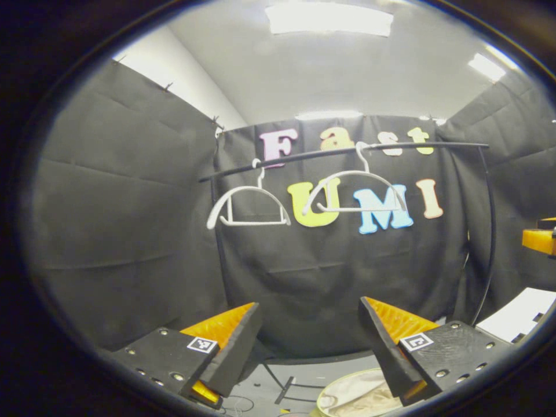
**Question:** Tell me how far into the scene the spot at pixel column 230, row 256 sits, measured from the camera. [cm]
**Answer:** approximately 112.5 cm

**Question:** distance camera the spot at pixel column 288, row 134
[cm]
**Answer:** approximately 126.0 cm

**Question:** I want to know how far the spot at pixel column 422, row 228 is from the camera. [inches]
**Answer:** approximately 32.3 in

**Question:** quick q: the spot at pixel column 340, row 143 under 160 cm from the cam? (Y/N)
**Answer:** Y

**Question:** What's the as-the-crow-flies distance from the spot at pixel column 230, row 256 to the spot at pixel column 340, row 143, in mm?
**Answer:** approximately 1125 mm

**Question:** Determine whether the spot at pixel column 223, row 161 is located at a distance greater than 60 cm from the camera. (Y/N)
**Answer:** Y

